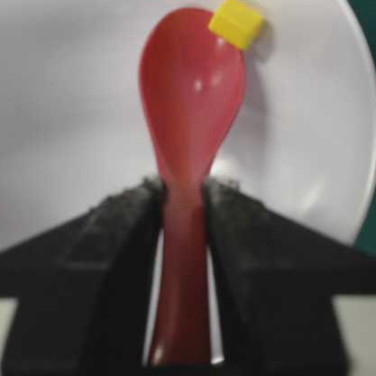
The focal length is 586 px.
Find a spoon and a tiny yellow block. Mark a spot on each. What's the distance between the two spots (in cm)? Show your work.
Spoon: at (191, 96), depth ≈ 18.5 cm
Tiny yellow block: at (235, 22), depth ≈ 19.5 cm
Offset in the image plane ≈ 3.0 cm
Depth offset = 19.5 − 18.5 = 1.0 cm
Straight-line distance = √(offset in the image plane² + depth offset²) = √(3.0² + 1.0²) = 3.2 cm
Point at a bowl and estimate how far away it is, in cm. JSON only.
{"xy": [23, 114], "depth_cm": 21.9}
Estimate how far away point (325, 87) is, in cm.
19.2
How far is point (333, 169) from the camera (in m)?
0.188
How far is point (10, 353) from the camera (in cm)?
7.8
